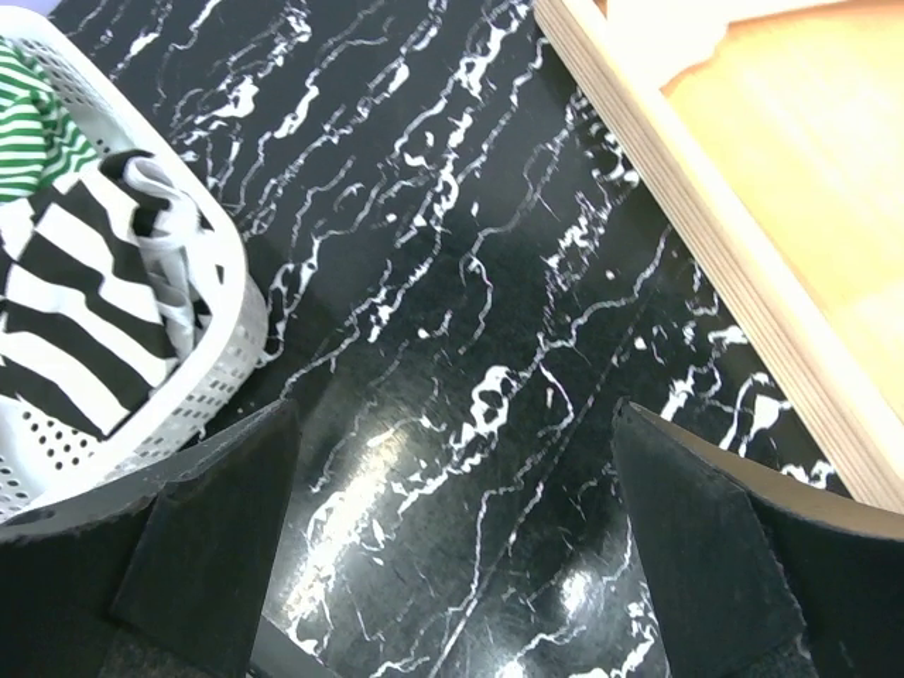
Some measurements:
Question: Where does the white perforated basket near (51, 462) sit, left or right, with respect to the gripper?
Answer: I'm going with left.

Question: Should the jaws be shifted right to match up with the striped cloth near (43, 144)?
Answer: No.

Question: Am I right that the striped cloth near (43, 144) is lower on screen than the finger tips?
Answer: No.

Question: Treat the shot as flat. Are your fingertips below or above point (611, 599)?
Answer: The fingertips appear above point (611, 599) in the shot.

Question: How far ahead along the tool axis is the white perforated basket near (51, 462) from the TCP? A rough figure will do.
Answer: 10 cm along the approach axis.

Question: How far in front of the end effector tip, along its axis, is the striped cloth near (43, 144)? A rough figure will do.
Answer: Around 26 cm forward.

